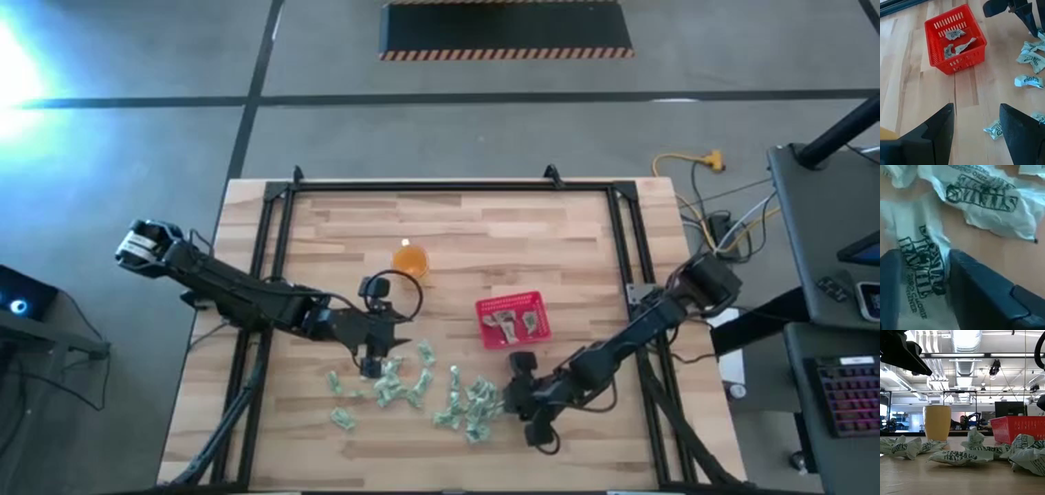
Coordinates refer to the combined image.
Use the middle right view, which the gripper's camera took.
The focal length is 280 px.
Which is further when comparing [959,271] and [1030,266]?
[1030,266]

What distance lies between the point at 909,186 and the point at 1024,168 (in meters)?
0.05

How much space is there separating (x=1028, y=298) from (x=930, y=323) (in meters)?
0.04

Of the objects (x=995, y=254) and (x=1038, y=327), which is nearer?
(x=1038, y=327)

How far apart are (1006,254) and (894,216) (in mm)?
46

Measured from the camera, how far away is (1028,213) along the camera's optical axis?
0.366ft

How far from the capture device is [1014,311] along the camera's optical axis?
0.07 metres

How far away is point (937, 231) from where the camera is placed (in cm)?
11.0

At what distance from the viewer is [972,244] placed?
115mm

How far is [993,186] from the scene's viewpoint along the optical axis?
0.369 feet

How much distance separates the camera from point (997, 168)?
12.0 cm

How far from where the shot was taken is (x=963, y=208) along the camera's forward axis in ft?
0.37

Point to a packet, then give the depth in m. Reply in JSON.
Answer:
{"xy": [918, 263], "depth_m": 0.106}

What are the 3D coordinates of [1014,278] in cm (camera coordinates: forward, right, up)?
(11.6, 1.9, -1.2)

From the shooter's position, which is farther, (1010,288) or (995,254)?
(995,254)

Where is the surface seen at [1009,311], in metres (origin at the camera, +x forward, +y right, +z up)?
(0.069, 0.010, -0.014)

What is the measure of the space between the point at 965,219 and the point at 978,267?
1.07 inches

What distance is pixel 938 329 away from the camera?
0.11 meters
